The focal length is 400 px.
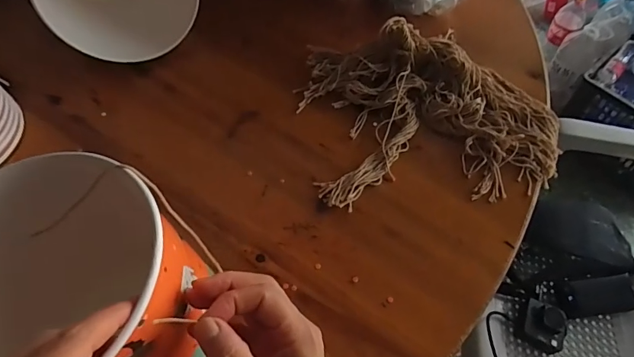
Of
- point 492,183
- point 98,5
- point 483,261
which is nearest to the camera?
point 483,261

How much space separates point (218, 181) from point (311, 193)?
0.332 feet

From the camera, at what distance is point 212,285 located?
0.267 meters

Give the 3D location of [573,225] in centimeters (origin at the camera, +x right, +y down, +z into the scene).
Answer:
(51.2, 9.2, 74.3)

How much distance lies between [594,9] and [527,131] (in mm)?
1482

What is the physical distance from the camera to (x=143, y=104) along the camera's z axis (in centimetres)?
52.4

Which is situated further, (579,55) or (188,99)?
(579,55)

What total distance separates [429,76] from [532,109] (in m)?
0.135

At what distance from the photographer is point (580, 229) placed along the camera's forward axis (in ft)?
2.421

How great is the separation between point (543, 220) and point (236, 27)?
65.4 centimetres

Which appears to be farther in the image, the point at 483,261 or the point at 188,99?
the point at 188,99

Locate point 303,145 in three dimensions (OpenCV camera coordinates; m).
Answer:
(-0.014, -0.037, 0.475)

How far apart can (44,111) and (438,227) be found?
1.536ft

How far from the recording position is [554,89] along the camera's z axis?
4.782 feet

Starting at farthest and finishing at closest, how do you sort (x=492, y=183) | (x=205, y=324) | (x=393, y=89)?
(x=393, y=89), (x=492, y=183), (x=205, y=324)

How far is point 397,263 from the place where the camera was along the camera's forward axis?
39.0 centimetres

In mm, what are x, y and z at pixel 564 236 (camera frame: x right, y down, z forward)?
(497, 117, 747)

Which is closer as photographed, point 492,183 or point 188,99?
point 492,183

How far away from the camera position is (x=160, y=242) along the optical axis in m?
0.244

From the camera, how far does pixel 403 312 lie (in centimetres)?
36.3

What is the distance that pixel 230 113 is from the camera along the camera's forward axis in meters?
0.507

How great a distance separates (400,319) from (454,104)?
0.872ft

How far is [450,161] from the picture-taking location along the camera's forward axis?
456 millimetres
